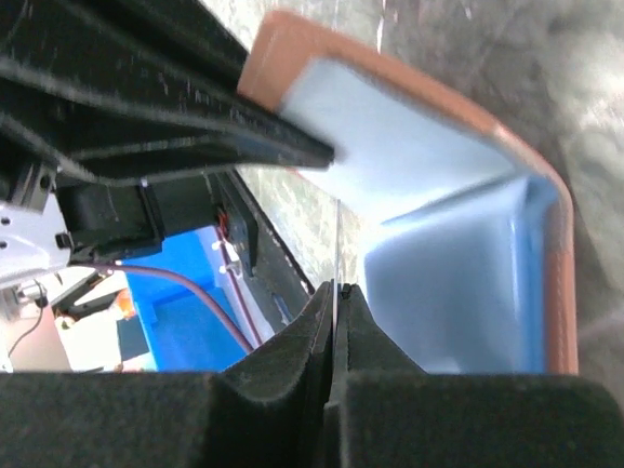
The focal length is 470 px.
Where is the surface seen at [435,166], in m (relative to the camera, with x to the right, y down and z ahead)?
(0.038, -0.020, 0.140)

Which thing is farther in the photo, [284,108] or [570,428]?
[284,108]

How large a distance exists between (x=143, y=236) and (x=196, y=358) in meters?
0.230

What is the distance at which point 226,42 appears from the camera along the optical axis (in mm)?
132

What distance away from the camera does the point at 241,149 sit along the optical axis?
0.159 m

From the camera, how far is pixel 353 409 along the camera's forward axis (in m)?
0.032

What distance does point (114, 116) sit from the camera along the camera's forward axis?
142mm

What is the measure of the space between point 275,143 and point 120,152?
47 millimetres

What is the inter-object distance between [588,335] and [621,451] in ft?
0.362

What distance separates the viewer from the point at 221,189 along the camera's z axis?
0.457 m

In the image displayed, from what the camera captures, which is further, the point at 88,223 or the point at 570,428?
the point at 88,223

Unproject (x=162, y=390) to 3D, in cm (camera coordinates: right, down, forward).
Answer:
(-1.0, 1.1, 3.4)

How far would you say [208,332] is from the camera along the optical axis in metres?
0.631

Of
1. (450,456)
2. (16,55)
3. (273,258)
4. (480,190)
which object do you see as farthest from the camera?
(273,258)

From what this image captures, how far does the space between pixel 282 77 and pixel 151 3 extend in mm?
35

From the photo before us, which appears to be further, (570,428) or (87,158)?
(87,158)

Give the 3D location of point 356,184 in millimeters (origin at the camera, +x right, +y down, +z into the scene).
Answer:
(17, -19, 175)

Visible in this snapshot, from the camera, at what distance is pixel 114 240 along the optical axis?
0.420 metres

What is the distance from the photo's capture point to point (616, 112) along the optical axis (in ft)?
0.322

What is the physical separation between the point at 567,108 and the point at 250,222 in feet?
1.063

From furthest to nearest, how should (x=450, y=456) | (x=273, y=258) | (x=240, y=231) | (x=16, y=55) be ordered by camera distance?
(x=240, y=231) > (x=273, y=258) > (x=16, y=55) > (x=450, y=456)

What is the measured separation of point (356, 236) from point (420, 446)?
21.3cm

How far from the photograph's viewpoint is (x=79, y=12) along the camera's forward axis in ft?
0.350
